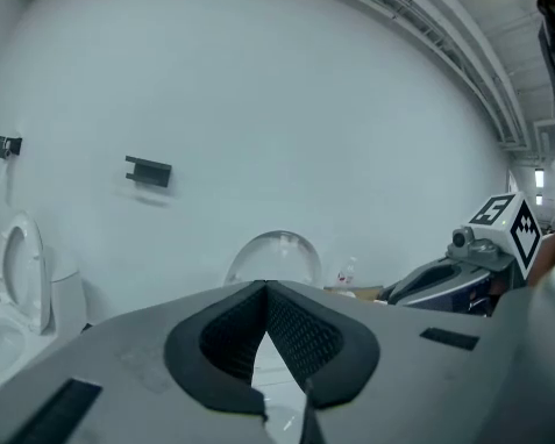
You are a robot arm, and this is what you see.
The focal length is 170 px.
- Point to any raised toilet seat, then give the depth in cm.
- (279, 252), 58.3 cm
